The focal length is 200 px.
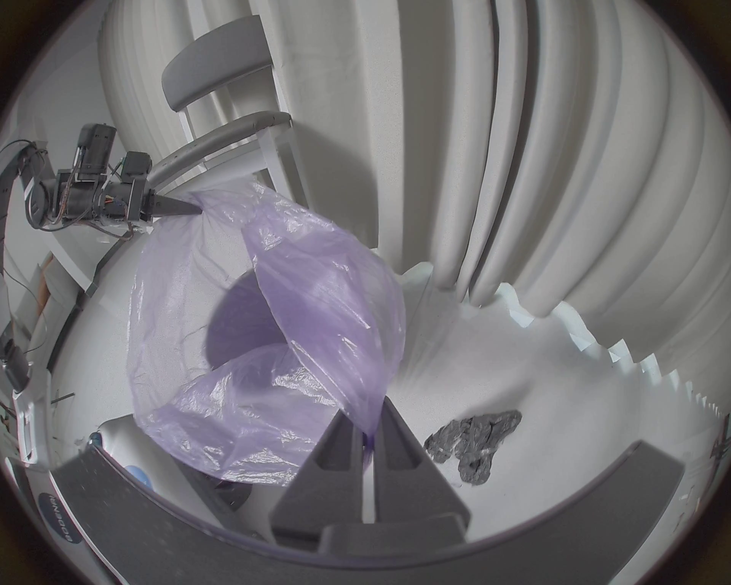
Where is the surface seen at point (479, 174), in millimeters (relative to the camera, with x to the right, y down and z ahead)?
(178, -184, 251)

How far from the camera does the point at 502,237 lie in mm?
292

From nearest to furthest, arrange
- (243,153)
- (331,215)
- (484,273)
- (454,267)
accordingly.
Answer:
1. (243,153)
2. (484,273)
3. (454,267)
4. (331,215)

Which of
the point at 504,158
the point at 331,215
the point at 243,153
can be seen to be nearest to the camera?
the point at 504,158

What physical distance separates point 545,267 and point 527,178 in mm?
228

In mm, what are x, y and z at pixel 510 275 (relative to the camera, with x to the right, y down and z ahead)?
(382, -47, 443)

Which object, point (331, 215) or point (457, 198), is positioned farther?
point (331, 215)

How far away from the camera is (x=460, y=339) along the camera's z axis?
429mm

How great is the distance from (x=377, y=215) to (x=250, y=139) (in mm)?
355

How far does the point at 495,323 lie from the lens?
0.44 m

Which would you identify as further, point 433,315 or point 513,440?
point 433,315

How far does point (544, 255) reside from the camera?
328mm

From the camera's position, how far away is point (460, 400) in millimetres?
348

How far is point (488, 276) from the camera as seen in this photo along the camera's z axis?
0.37 metres

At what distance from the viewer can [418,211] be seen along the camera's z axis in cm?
40.3

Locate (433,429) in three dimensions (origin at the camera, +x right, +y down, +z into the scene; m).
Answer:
(0.133, 0.264, 0.323)

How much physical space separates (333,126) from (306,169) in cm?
11.6

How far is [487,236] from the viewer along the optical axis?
0.30 metres

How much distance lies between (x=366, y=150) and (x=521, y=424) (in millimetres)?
675

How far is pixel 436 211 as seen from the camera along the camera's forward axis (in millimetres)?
421

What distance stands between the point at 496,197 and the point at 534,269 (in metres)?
0.25

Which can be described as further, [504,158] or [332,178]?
[332,178]

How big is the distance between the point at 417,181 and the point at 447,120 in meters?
0.13
